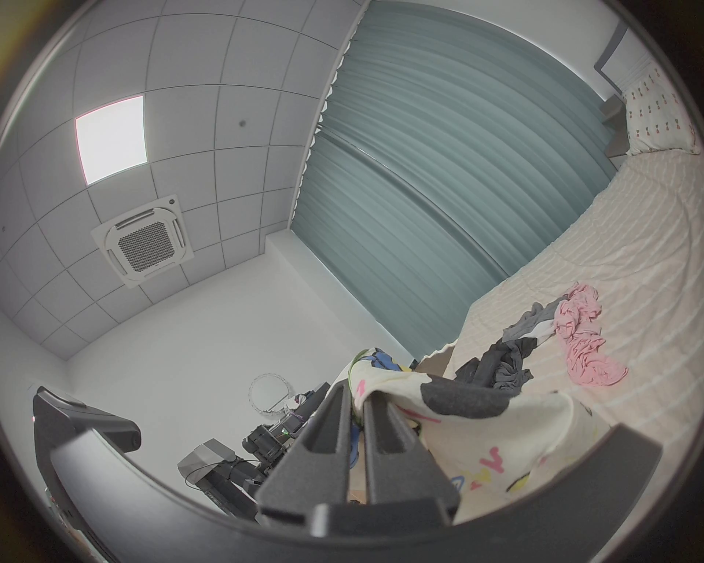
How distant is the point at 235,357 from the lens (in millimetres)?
2004

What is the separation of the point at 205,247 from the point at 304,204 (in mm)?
1475

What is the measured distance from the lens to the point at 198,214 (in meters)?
1.66

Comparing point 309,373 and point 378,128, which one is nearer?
point 378,128

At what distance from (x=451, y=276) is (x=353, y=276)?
1.29m

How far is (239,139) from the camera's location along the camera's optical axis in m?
1.40

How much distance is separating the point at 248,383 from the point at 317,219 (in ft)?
7.46

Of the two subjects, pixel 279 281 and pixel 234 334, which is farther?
pixel 279 281

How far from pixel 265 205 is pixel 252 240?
602 mm

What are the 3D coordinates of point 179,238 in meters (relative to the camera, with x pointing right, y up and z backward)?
(-1.914, 0.478, -1.625)

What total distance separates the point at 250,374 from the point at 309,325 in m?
1.01

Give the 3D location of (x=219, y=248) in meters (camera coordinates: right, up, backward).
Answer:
(-1.789, 0.451, -2.221)

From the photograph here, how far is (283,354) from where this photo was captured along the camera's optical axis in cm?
226.0

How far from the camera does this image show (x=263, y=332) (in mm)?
2312

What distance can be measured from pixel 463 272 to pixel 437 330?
808mm

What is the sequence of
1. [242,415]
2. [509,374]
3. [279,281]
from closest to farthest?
[509,374]
[242,415]
[279,281]

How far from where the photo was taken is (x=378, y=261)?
7.236 feet

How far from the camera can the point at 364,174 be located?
5.896 feet

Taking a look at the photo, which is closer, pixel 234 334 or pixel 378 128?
pixel 378 128

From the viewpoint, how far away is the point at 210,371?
178.2 centimetres

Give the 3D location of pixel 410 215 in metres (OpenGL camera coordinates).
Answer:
(0.557, 0.627, -1.705)

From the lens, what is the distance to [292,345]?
2368 millimetres

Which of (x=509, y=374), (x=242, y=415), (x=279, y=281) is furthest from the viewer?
(x=279, y=281)
